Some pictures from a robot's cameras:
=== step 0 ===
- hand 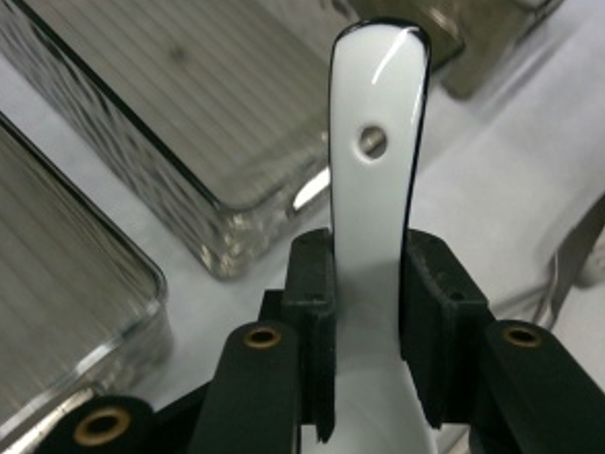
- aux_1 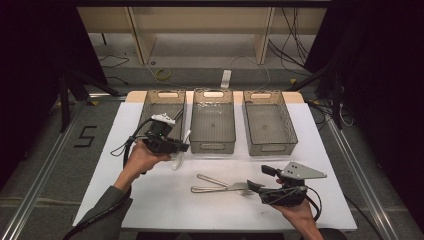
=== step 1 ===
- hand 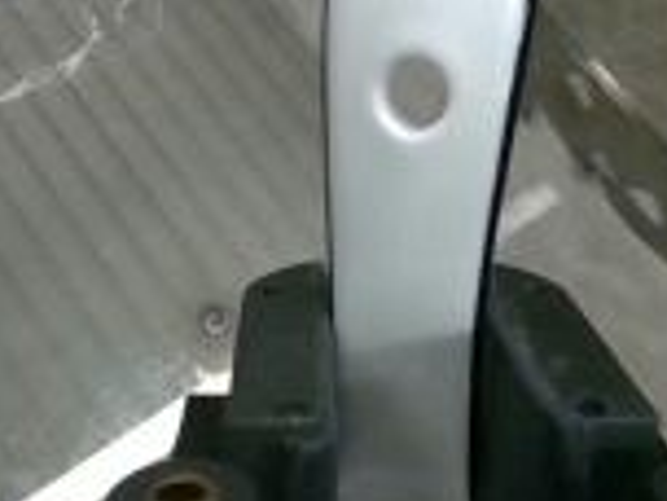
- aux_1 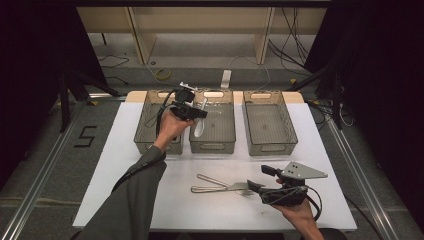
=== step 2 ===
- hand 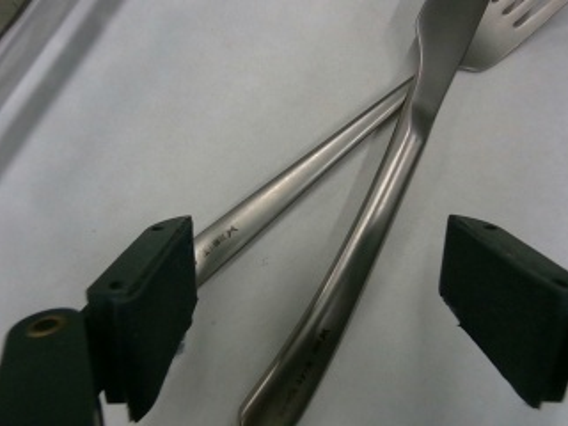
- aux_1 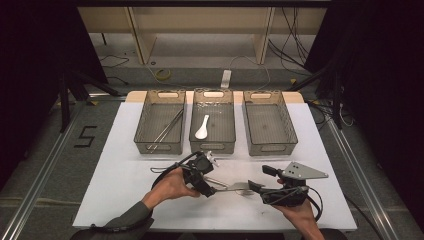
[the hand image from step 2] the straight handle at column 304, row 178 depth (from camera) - 12.7 centimetres.
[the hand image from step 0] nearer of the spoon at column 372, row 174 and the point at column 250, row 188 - The spoon at column 372, row 174.
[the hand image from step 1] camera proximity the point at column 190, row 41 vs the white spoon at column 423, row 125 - The white spoon at column 423, row 125.
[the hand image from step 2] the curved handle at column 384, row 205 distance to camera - 12.7 centimetres.
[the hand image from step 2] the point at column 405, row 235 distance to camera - 12.8 centimetres.
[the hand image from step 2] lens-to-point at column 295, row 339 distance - 12.1 centimetres.
